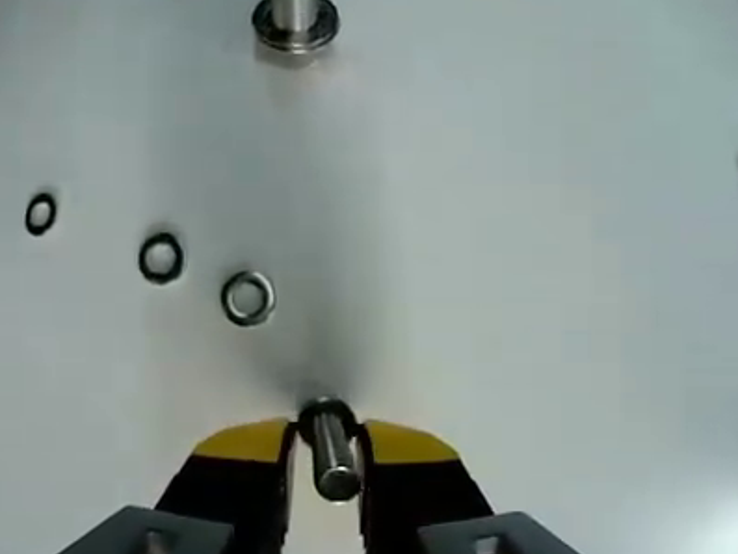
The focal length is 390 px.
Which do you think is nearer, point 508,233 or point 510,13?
point 508,233

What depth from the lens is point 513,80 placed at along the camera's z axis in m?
0.162

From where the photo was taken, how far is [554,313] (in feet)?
0.480

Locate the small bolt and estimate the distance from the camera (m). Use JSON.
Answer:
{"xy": [335, 452], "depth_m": 0.101}

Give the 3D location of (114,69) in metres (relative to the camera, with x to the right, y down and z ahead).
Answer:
(-0.114, -0.095, 0.134)

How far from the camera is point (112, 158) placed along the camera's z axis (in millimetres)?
129

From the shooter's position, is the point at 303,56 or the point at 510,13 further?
the point at 510,13

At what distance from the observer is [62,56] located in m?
0.131

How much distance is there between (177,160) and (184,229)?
0.029 meters

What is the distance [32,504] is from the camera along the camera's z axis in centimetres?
10.1

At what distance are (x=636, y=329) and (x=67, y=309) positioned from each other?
0.242 m

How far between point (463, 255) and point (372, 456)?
0.267 feet

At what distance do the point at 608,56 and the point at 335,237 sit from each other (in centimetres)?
20.4

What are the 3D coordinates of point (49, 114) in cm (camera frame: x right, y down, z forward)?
(-14.6, -7.5, 12.6)

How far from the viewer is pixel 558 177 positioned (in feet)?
0.514

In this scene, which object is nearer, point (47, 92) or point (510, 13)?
point (47, 92)

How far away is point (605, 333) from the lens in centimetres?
14.9

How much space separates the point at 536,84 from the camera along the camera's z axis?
16.4cm
